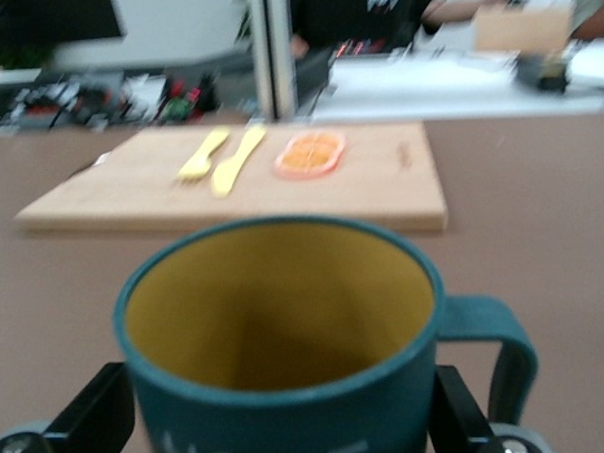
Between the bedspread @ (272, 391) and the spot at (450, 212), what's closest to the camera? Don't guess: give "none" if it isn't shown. none
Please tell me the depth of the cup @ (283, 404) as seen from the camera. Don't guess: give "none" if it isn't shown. approx. 94 mm
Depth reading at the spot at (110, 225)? approx. 383 mm
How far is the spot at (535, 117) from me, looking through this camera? approx. 588 mm
